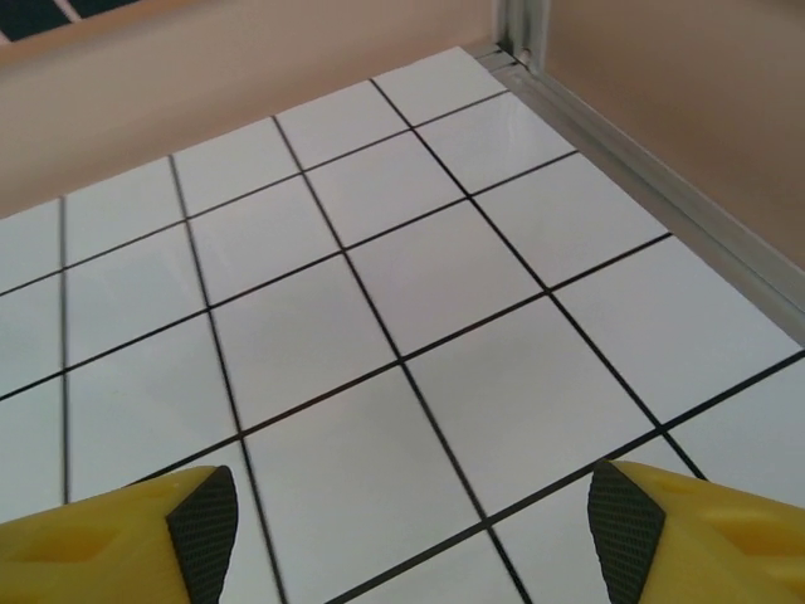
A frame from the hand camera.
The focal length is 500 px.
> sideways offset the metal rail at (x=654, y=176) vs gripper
The lateral shift required before the jaws line up with the metal rail at (x=654, y=176) is 177 millimeters to the right.
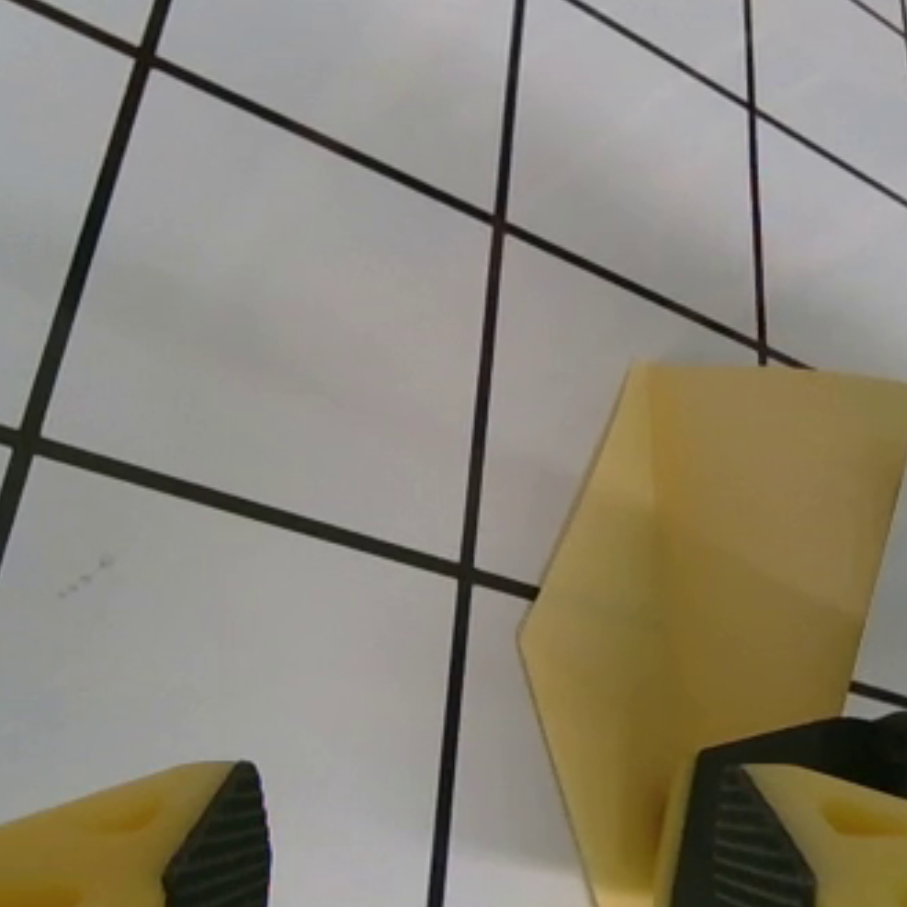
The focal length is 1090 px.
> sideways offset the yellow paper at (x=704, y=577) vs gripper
The lateral shift required before the jaws line up with the yellow paper at (x=704, y=577) is 56 millimeters to the right.
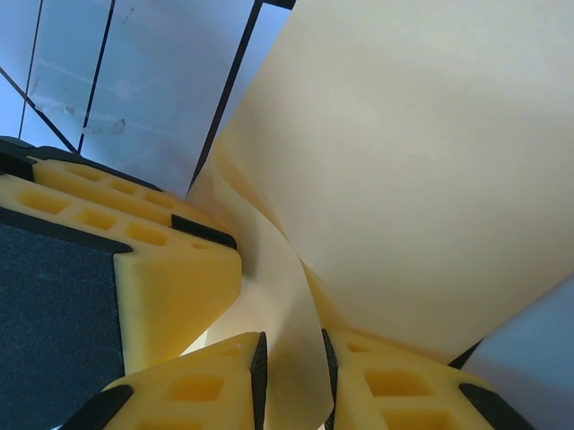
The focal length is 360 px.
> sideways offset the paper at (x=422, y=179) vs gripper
The lateral shift required before the jaws line up with the paper at (x=422, y=179) is 29 millimeters to the right.
